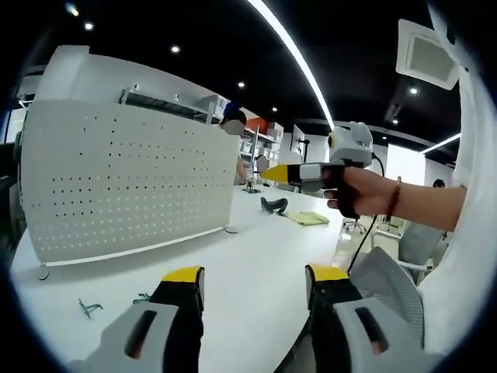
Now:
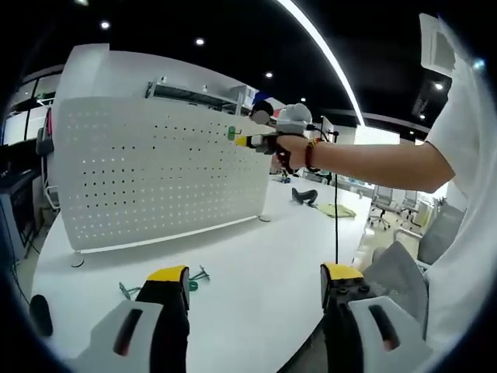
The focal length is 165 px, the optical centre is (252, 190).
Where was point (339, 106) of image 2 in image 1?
[311, 115]
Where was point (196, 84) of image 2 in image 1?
[169, 93]
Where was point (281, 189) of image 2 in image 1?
[248, 199]
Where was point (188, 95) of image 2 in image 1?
[160, 105]
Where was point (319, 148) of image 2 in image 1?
moved
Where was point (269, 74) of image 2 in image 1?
[242, 84]
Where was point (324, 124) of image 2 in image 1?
[295, 133]
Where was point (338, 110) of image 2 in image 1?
[310, 119]
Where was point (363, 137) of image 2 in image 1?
hidden
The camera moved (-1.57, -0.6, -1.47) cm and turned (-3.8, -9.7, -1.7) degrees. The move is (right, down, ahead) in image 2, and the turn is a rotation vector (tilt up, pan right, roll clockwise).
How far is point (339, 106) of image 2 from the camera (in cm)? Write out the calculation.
Match in image 1: (311, 115)
Lens distortion: too large to triangulate
Depth by eye ≈ 425.5 cm
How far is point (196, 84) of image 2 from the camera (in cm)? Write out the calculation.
Match in image 1: (169, 93)
Lens distortion: too large to triangulate
Depth by eye ≈ 250.2 cm
